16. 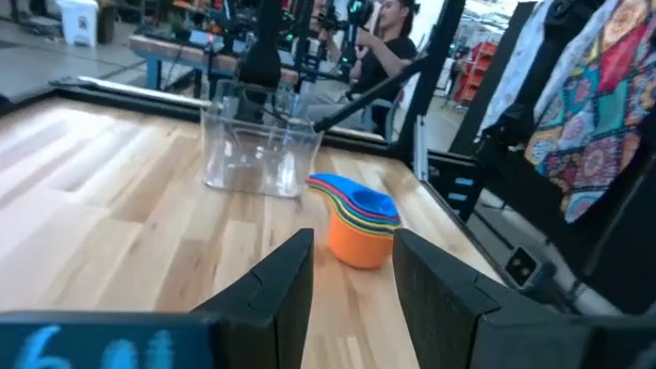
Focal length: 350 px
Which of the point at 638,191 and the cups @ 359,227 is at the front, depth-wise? The cups @ 359,227.
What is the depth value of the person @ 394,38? 2.30 m.
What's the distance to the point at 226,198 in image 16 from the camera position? 0.48 m.
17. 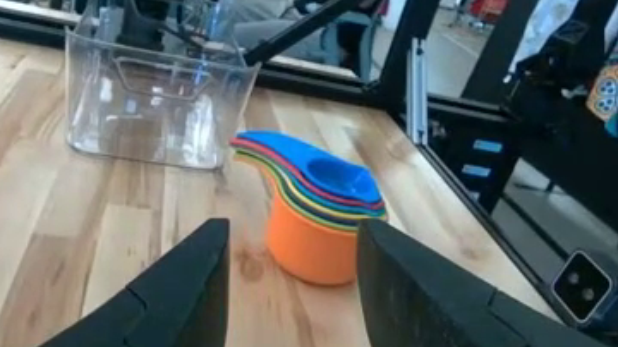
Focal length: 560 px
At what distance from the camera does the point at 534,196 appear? 3.46 m.
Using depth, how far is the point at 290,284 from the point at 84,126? 0.23 m.
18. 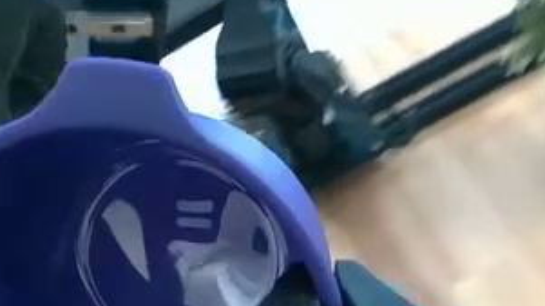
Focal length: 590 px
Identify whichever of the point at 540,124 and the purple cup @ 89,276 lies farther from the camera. The point at 540,124.
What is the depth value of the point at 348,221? 0.55 m.
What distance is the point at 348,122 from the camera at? 0.59 m.
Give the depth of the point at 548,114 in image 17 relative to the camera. 0.91 m.
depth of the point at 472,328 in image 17 0.07 m.
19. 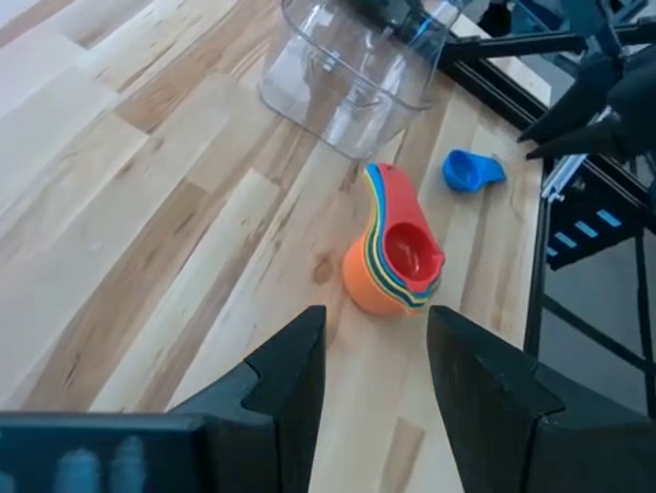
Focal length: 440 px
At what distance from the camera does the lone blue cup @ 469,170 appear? 0.56 m.
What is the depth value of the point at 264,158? 0.45 m.
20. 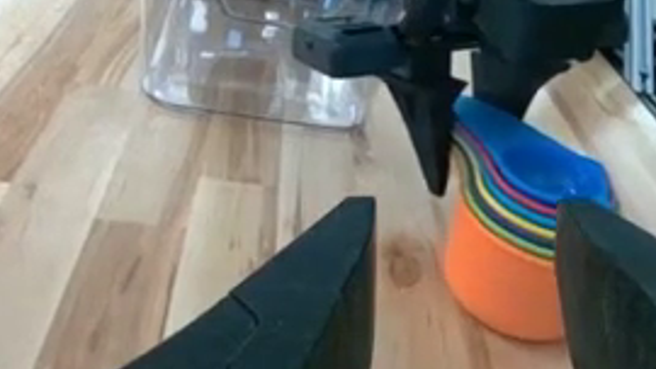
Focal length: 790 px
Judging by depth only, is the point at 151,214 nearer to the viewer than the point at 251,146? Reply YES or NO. YES.
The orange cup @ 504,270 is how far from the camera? 0.37 m.
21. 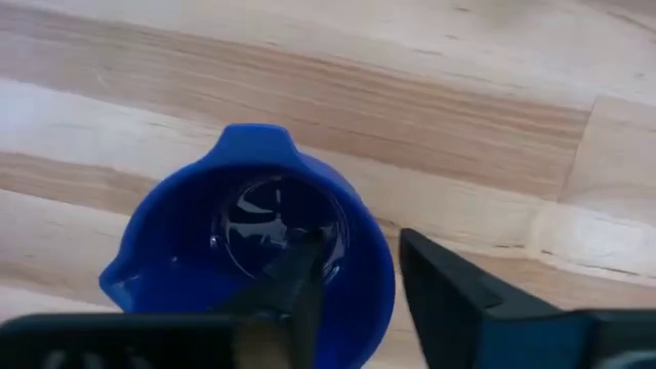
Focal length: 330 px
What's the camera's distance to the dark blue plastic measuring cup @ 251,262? 0.13 m.
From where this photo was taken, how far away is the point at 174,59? 0.13 m.
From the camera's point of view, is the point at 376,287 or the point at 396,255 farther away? The point at 396,255.
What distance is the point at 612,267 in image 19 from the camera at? 2.28 m.
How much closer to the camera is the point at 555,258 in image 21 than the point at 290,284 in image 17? 0.26 m.
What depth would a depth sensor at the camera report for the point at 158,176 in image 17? 0.48 m.
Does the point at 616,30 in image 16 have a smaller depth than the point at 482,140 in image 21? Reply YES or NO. NO.
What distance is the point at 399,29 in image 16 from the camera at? 2.28 m.
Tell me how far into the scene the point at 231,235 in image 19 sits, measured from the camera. 0.40 m.
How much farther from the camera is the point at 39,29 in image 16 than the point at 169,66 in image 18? 3.73 m.
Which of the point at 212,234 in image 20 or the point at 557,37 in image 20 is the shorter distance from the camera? The point at 557,37 in image 20.
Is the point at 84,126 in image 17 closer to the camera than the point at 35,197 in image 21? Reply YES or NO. NO.
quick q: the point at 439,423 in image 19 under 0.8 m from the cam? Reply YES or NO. YES.
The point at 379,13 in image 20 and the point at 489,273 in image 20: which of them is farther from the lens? The point at 379,13 in image 20.
